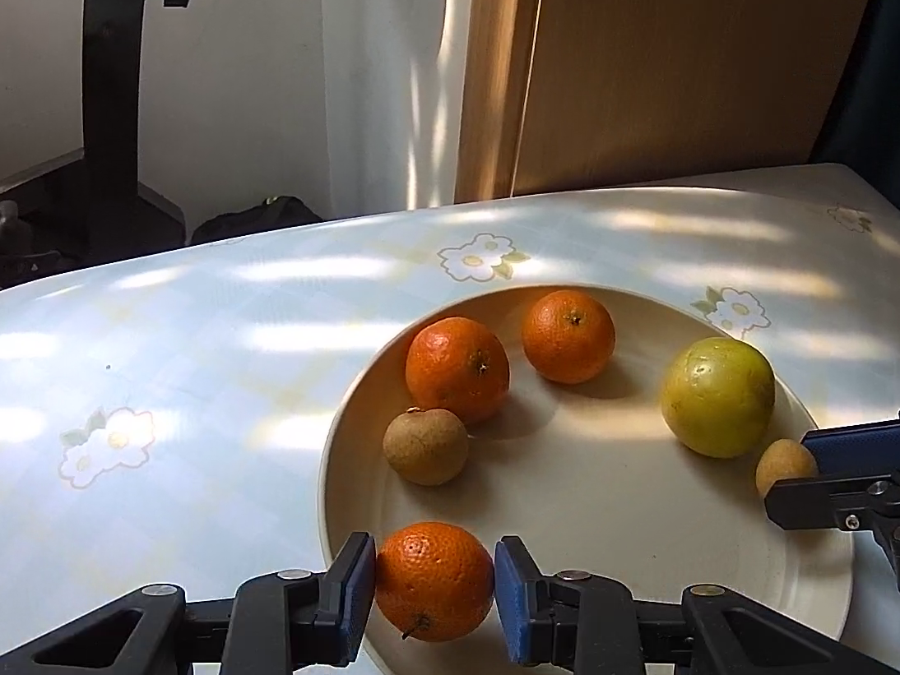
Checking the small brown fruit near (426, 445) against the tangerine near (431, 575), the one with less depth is the tangerine.
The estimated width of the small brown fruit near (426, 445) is 3 cm.
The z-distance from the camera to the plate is 23 cm.
